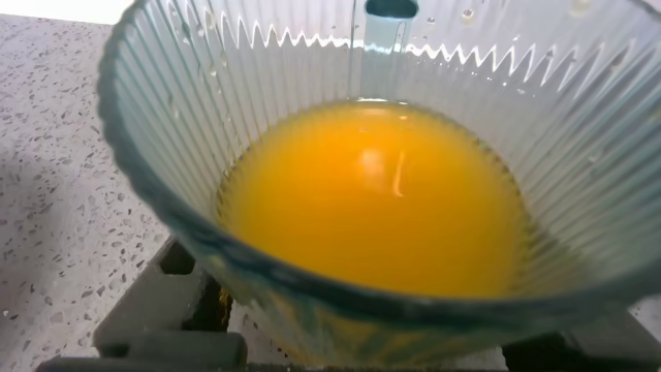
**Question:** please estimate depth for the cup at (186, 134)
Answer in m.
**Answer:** ~0.092 m.

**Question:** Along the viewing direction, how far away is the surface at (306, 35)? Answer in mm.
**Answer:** ~127 mm.

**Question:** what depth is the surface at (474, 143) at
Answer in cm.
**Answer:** ~13.4 cm.

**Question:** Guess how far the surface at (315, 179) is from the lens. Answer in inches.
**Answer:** ~4.8 in.

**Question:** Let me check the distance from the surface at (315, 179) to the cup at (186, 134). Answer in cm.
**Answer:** ~4.7 cm.

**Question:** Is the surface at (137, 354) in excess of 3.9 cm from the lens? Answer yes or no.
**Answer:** Yes.

